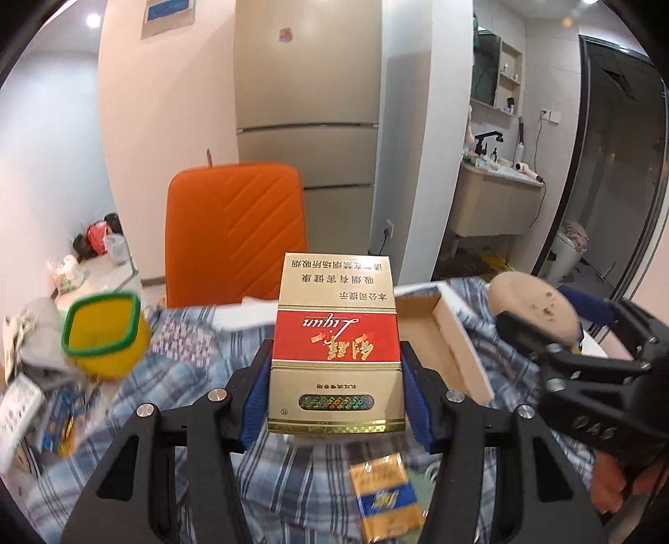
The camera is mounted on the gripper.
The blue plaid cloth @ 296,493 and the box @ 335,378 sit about 0.204 m from each other.
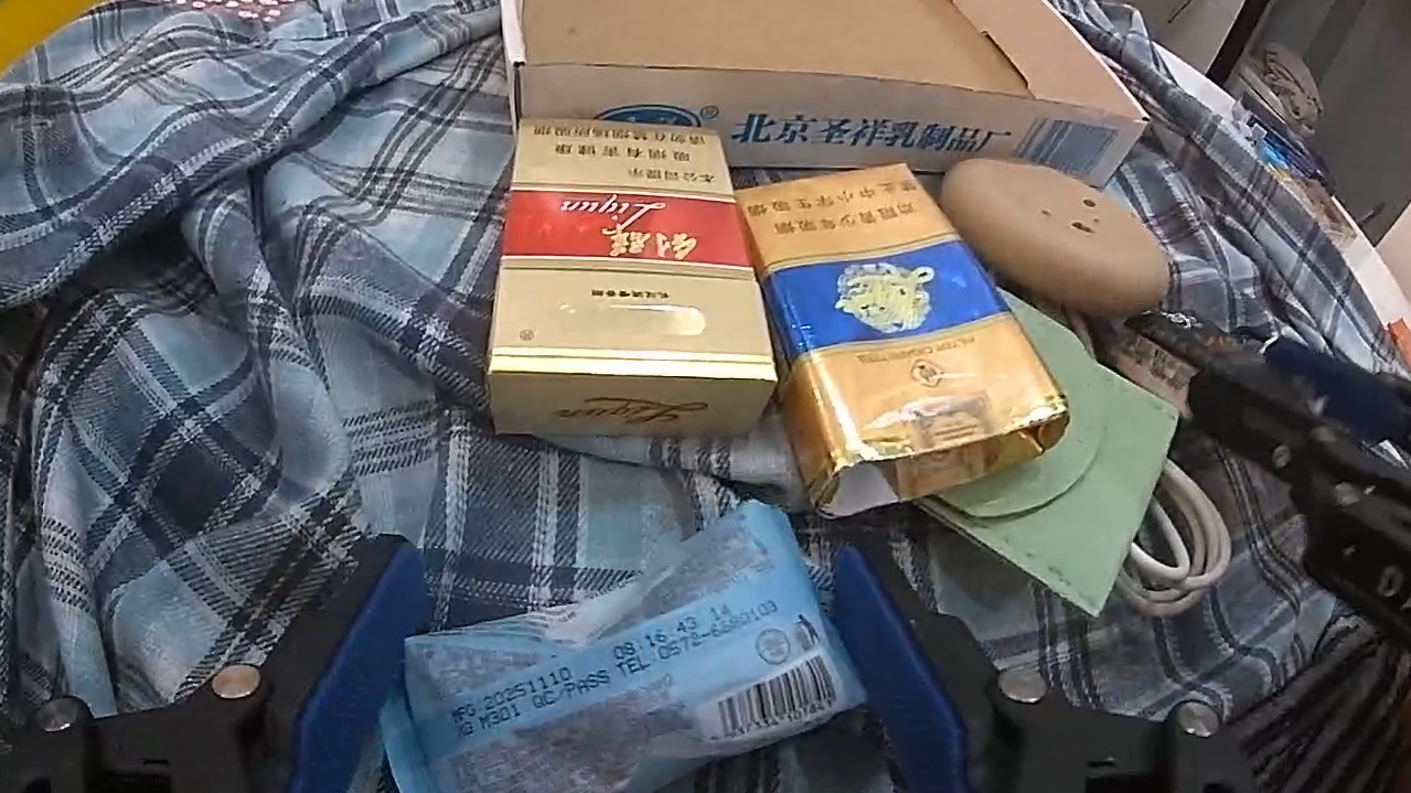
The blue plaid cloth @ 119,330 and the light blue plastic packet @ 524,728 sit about 0.135 m from each other.
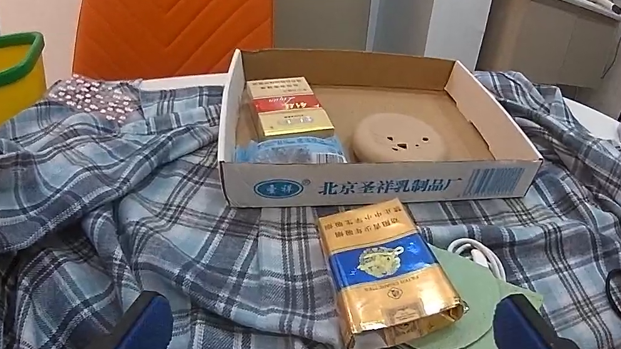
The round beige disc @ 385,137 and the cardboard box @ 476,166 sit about 0.079 m from each other.
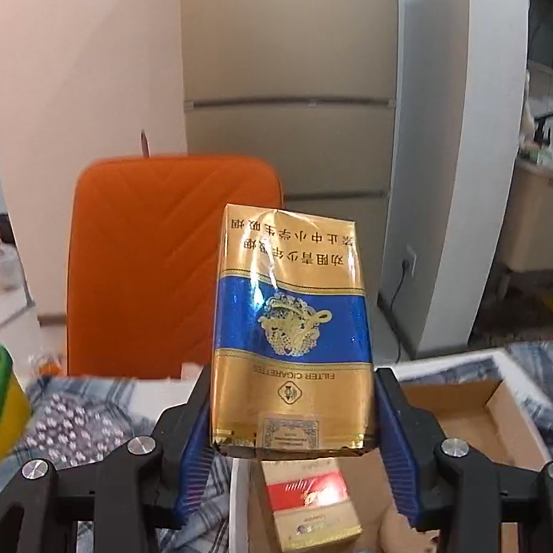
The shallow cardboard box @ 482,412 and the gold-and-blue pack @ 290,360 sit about 0.295 m from each other.
